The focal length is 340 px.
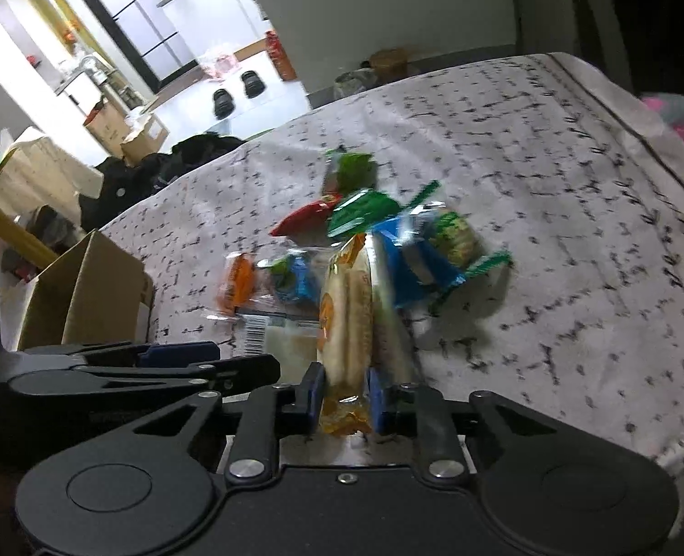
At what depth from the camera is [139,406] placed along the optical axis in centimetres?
10.2

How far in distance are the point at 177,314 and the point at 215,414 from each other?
0.872 feet

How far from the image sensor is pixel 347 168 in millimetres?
280

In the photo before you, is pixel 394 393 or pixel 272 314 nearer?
pixel 394 393

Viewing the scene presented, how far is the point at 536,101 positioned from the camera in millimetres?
263

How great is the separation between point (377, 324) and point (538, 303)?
108mm

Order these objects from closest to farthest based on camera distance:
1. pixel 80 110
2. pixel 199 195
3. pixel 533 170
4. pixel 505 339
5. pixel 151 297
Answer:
pixel 505 339
pixel 533 170
pixel 151 297
pixel 199 195
pixel 80 110

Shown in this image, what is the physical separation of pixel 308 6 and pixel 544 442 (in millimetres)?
1321

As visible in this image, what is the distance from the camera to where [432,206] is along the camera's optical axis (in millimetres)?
232

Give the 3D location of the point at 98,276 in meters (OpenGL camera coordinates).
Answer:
(-0.236, 0.004, -0.270)

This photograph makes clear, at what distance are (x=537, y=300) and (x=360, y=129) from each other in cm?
25.2

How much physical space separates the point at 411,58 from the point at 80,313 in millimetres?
1352

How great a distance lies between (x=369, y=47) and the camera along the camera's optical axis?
3.531ft

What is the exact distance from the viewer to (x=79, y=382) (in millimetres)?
100

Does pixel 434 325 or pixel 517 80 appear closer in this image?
pixel 434 325

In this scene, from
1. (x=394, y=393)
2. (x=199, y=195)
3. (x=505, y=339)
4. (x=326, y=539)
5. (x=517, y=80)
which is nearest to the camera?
(x=326, y=539)

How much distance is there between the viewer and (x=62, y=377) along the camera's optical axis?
0.104m

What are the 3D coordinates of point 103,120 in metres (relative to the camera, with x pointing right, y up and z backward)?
(-1.343, 0.898, -1.420)

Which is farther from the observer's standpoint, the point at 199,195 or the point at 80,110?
the point at 80,110

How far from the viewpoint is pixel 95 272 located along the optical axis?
267 mm

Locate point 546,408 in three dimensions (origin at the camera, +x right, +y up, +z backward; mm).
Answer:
(116, -73, -158)

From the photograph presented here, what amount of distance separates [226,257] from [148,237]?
0.174 m

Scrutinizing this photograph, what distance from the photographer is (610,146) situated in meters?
0.208
